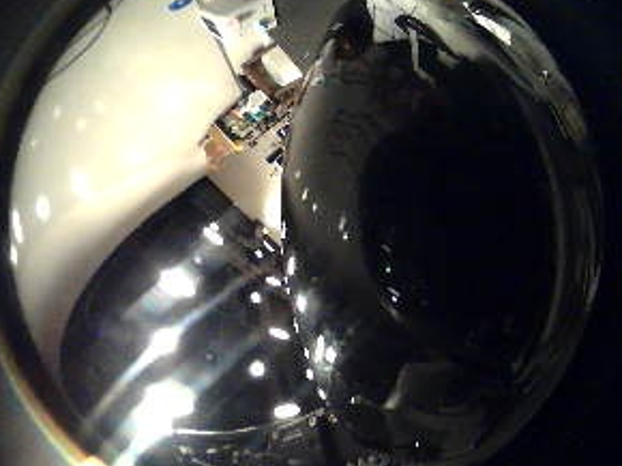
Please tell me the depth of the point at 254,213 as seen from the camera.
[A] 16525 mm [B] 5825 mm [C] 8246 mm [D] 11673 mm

[B] 5825 mm

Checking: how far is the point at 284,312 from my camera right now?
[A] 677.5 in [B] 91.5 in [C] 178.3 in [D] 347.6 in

[C] 178.3 in

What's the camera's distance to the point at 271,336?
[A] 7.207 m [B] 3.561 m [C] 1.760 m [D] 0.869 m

[B] 3.561 m

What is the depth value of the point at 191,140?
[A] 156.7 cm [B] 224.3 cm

[A] 156.7 cm

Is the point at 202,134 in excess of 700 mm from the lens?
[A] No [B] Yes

[B] Yes

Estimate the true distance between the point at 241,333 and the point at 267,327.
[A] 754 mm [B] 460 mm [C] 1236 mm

[A] 754 mm

